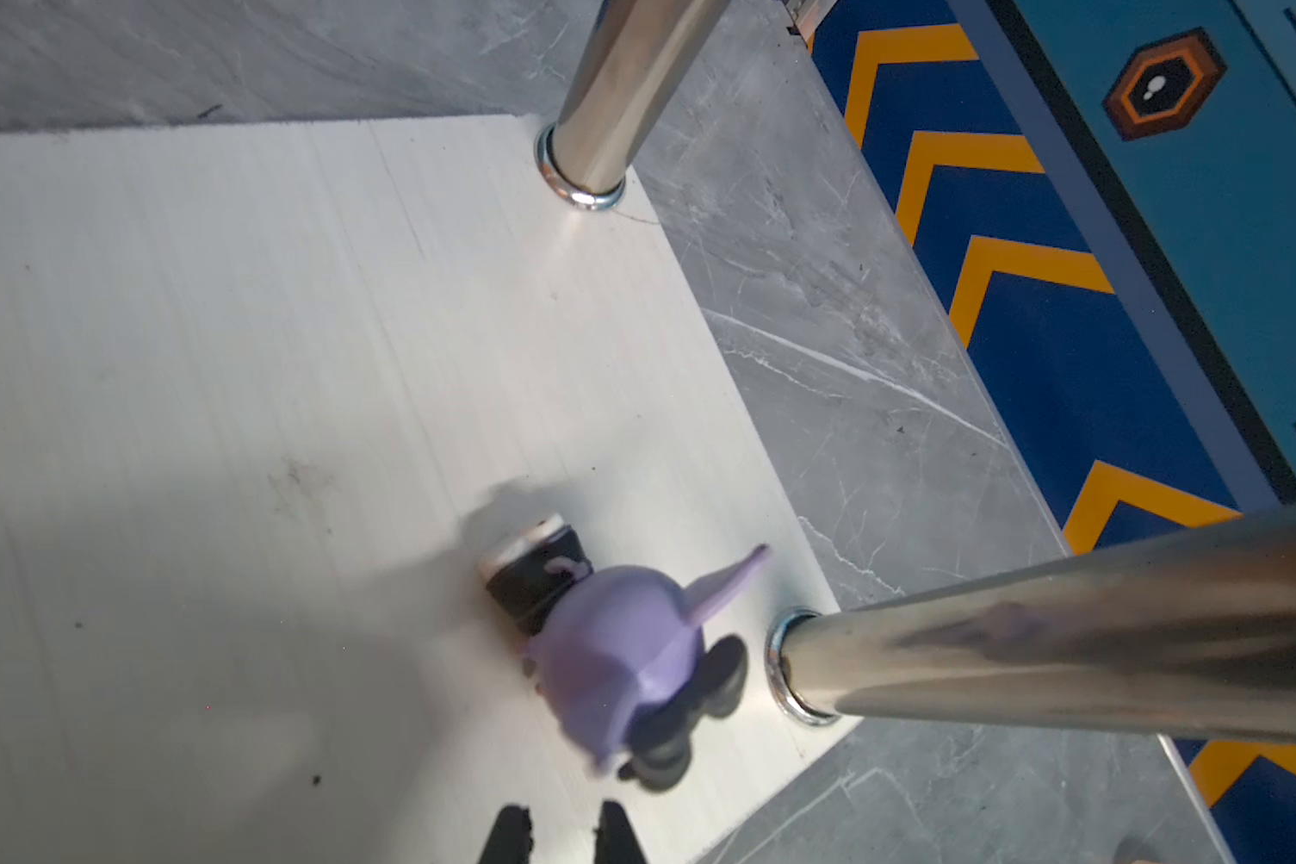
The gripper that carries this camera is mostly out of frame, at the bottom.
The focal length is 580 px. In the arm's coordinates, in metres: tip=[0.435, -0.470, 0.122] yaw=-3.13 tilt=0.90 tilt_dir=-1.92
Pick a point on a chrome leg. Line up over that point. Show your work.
Chrome leg: at (1100, 650)
Going straight down, the gripper lands at: (502, 809)
Gap right in the image ≈ 0.078 m
Gap up in the image ≈ 0.025 m
Image right, in the arm's axes = (cos(yaw), sin(yaw)) = (cos(-3.13), sin(-3.13)) = (-1.000, -0.012)
Image up, in the arm's axes = (-sin(yaw), cos(yaw)) = (0.012, -1.000)
Move = gap right · image right + gap up · image up = 0.078 · (-1.000, -0.012) + 0.025 · (0.012, -1.000) = (-0.078, -0.026) m
Goal = tip + move = (0.435, -0.470) + (-0.078, -0.026) = (0.357, -0.496) m
Length of the move = √((-0.078)² + (-0.026)²) = 0.082 m
Lined up already (within 0.02 m)? 0.082 ≥ 0.02, so no
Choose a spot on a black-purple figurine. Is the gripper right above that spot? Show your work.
Black-purple figurine: at (617, 662)
Going straight down, the gripper lands at: (502, 809)
Gap right in the image ≈ 0.009 m
Gap up in the image ≈ 0.025 m
Image right, in the arm's axes = (cos(yaw), sin(yaw)) = (cos(-3.13), sin(-3.13)) = (-1.000, -0.012)
Image up, in the arm's axes = (-sin(yaw), cos(yaw)) = (0.012, -1.000)
Move = gap right · image right + gap up · image up = 0.009 · (-1.000, -0.012) + 0.025 · (0.012, -1.000) = (-0.009, -0.025) m
Goal = tip + move = (0.435, -0.470) + (-0.009, -0.025) = (0.426, -0.495) m
Length of the move = √((-0.009)² + (-0.025)²) = 0.027 m
Lined up (within 0.02 m)? 0.027 ≥ 0.02, so no
